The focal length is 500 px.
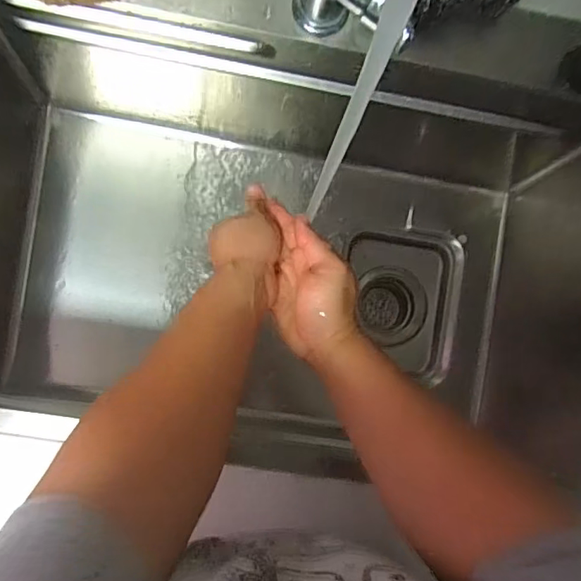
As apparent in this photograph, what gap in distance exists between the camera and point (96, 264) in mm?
717

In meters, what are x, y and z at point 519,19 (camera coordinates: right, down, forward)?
(0.210, -0.242, 0.524)

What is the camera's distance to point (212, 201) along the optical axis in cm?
67.8

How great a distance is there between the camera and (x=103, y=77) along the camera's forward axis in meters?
0.64

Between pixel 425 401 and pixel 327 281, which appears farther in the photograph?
pixel 327 281

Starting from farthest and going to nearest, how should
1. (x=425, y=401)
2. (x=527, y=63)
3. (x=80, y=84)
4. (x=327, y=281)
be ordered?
(x=80, y=84)
(x=527, y=63)
(x=327, y=281)
(x=425, y=401)

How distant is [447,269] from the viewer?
700 millimetres

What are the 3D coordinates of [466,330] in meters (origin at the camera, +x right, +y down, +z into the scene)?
(0.240, 0.063, 0.697)

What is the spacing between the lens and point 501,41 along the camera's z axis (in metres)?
0.53

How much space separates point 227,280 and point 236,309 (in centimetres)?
2.4

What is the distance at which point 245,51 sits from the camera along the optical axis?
0.52m

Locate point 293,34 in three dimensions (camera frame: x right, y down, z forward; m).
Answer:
(0.000, -0.224, 0.499)

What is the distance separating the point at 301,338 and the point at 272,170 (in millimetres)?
349

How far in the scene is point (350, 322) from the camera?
1.251ft

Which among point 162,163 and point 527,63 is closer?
point 527,63

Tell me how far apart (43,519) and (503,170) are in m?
0.71

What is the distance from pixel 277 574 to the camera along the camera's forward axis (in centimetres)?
23.1

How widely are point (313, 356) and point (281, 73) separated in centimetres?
30.5

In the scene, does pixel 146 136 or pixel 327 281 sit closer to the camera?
pixel 327 281

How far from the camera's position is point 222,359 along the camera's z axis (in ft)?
1.11

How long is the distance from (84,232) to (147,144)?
0.15 meters

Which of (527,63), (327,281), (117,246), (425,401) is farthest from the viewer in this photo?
(117,246)

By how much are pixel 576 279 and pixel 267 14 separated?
40.7 cm
